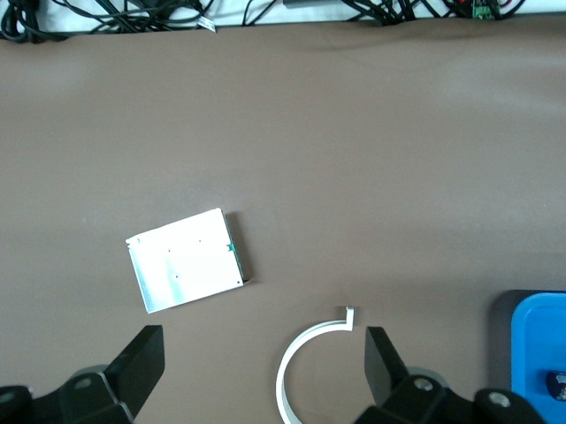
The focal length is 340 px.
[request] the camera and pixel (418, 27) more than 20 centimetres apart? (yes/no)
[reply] Yes
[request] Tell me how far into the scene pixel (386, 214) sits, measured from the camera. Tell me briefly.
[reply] In this image, the depth of pixel (386, 214) is roughly 43.2 centimetres.
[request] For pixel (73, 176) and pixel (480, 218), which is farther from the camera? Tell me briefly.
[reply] Of the pair pixel (73, 176) and pixel (480, 218), the one farther out is pixel (73, 176).
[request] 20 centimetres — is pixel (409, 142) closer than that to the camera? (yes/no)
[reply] No
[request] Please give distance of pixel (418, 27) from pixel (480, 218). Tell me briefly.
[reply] The direct distance between pixel (418, 27) and pixel (480, 218) works out to 25.4 centimetres.
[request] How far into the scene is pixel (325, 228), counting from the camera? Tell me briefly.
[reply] Relative to the camera, pixel (325, 228) sits at a depth of 44.1 centimetres.
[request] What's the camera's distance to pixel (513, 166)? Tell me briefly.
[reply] Pixel (513, 166) is at a depth of 41.6 centimetres.
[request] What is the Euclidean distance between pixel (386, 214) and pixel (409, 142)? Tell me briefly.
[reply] Pixel (409, 142) lies at a distance from pixel (386, 214) of about 9.5 centimetres.
